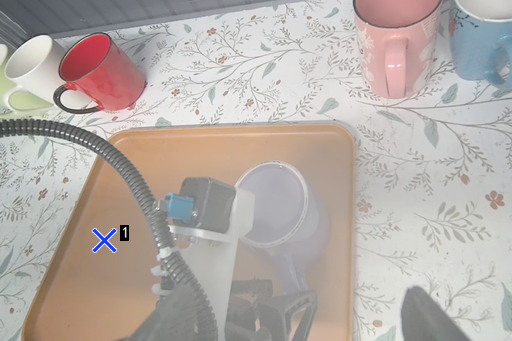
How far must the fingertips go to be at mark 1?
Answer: Approx. 40 cm.
